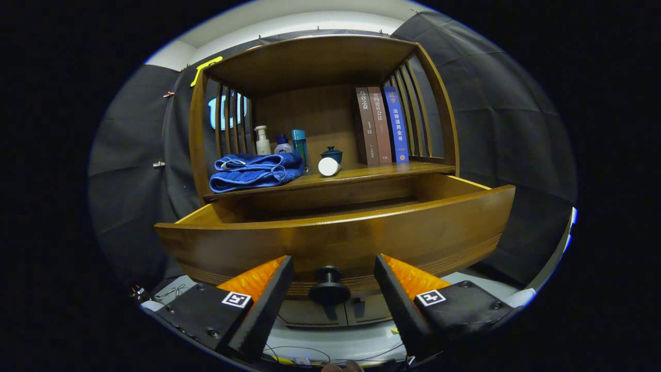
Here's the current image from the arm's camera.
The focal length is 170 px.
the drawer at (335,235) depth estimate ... 14.3 centimetres
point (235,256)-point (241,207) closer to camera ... point (235,256)
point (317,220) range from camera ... 14.3 centimetres
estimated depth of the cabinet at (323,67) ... 37.1 centimetres
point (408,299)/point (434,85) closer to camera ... point (408,299)
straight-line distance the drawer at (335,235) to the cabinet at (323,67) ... 52.9 centimetres
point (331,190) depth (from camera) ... 41.4 centimetres
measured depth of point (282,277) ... 10.6 centimetres
